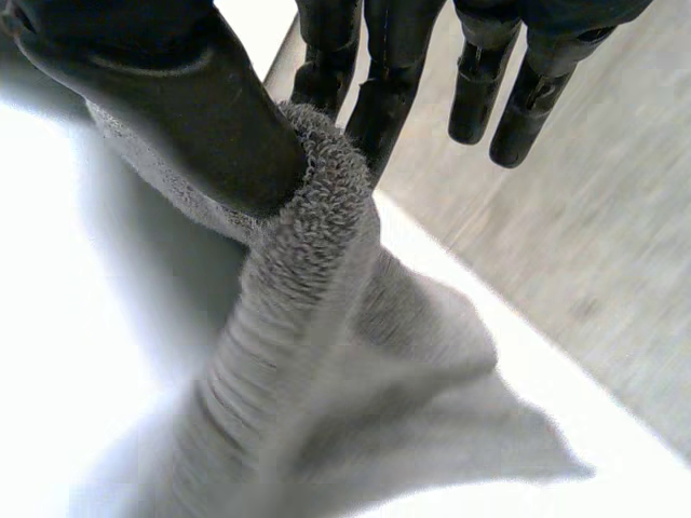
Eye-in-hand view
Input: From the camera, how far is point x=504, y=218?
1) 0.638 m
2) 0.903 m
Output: 1
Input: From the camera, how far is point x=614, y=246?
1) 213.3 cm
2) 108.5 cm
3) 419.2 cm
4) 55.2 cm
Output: 4
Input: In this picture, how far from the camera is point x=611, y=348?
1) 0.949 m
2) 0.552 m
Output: 2
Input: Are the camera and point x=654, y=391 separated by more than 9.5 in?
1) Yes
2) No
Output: 1
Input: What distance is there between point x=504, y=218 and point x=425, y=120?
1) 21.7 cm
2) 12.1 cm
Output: 1
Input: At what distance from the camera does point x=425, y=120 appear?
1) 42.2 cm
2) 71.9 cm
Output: 2
